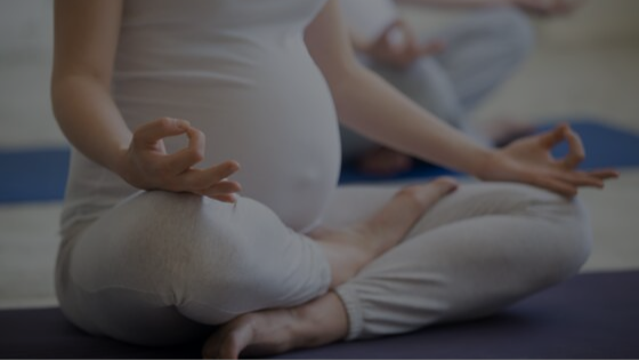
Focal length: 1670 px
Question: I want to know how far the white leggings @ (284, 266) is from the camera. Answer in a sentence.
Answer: The distance between the lens and the white leggings @ (284, 266) is 2195 millimetres.

